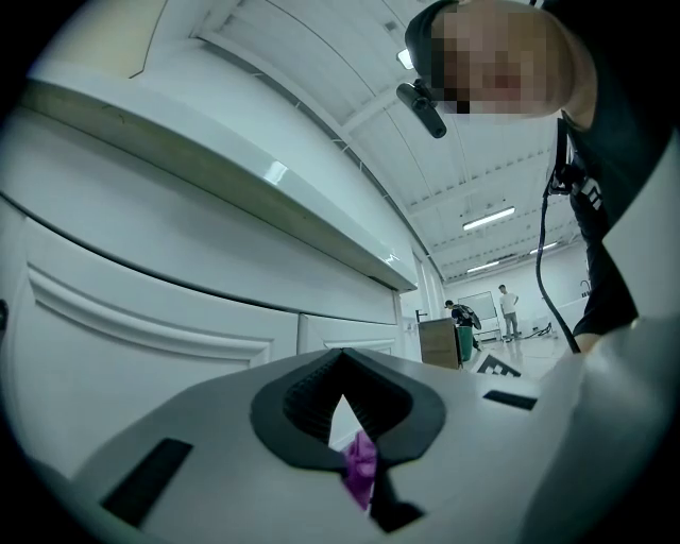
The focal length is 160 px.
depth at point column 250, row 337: 12.0 centimetres
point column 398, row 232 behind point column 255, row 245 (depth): 240.0 centimetres
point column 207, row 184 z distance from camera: 11.1 centimetres
